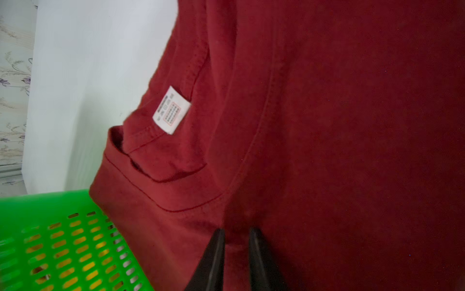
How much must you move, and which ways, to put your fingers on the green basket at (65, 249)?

Left 4.9 inches / down 1.2 inches / forward 0.4 inches

